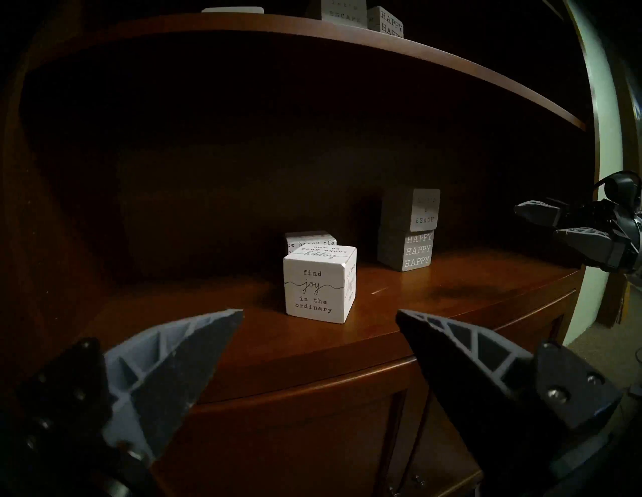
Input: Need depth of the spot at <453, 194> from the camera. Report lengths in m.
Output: 0.610 meters
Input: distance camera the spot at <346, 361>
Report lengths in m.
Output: 0.252 meters
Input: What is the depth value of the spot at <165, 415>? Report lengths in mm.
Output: 63 millimeters
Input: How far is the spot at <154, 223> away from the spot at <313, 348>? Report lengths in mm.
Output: 381 millimeters
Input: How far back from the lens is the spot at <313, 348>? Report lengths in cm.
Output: 24.3 centimeters
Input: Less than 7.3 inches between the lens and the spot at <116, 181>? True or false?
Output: false
